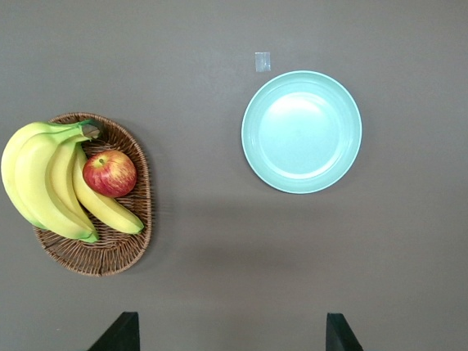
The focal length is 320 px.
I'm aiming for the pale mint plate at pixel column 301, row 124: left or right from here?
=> Right
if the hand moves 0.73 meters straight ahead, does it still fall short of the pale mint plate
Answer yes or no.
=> No
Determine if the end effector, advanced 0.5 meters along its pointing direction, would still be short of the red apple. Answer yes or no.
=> No
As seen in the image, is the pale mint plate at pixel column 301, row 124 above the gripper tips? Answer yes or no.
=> Yes
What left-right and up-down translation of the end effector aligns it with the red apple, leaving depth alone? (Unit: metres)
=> Left 0.213 meters; up 0.076 meters
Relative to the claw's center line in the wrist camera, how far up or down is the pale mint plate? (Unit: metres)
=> Up 0.156 meters
